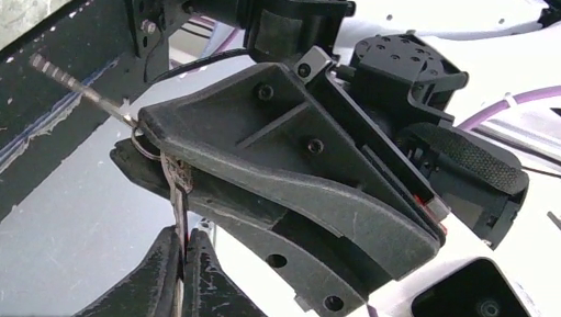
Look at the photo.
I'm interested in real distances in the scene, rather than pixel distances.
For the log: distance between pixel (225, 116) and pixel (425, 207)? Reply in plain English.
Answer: My estimate is 8.9 cm.
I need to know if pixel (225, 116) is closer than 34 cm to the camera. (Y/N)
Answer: Y.
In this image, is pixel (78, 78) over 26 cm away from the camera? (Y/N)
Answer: Y.
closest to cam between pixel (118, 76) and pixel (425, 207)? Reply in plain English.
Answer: Should be pixel (425, 207).
